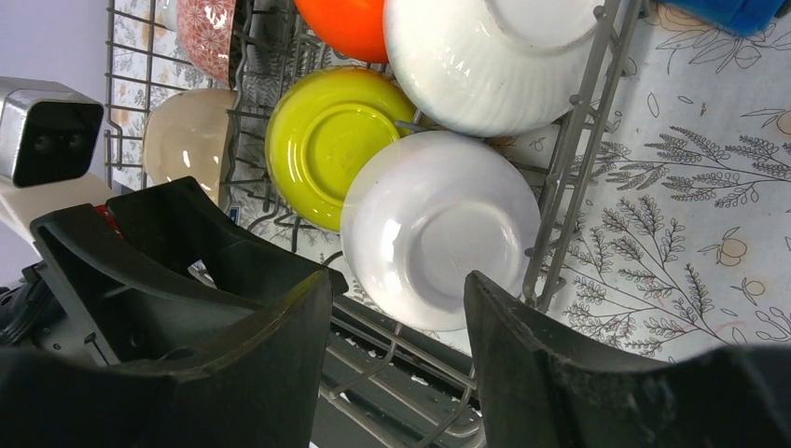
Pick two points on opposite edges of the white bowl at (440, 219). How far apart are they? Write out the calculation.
Actual size ≈ 9.5 cm
Edges: (358, 278), (523, 177)
Size in pixels = sqrt((523 - 358)^2 + (278 - 177)^2) = 193 px
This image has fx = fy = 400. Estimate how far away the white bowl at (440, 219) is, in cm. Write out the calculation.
Depth = focal length * actual size / size in pixels = 400 * 9.5 / 193 = 19.7 cm
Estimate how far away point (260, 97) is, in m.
0.404
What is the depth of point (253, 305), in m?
0.177
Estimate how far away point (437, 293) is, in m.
0.190
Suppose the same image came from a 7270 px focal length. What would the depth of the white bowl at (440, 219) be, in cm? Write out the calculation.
Depth = focal length * actual size / size in pixels = 7270 * 9.5 / 193 = 357.8 cm
